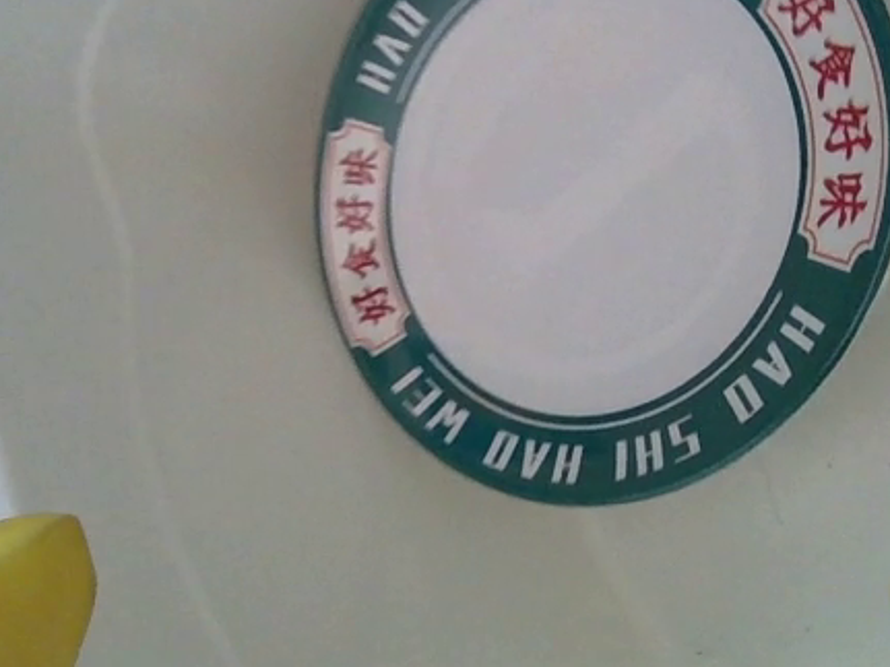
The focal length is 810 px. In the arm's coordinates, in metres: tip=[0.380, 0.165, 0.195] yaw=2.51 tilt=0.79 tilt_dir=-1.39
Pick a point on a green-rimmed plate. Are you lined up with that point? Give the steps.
Green-rimmed plate: at (601, 168)
Spot straight below the gripper: (850, 409)
Error right in the image: about -0.059 m
Error up in the image: about 0.070 m
Image right, in the arm's axes = (cos(yaw), sin(yaw)) = (cos(2.51), sin(2.51)) = (-0.807, 0.590)
Image up, in the arm's axes = (-sin(yaw), cos(yaw)) = (-0.590, -0.807)
Move = error right * image right + error up * image up = -0.059 * (-0.807, 0.590) + 0.070 * (-0.590, -0.807) = (0.006, -0.091) m
Goal = tip + move = (0.380, 0.165) + (0.006, -0.091) = (0.386, 0.074) m
Length of the move = sqrt(0.006^2 + (-0.091)^2) = 0.091 m
Lined up (within 0.02 m)? 0.091 >= 0.02, so no
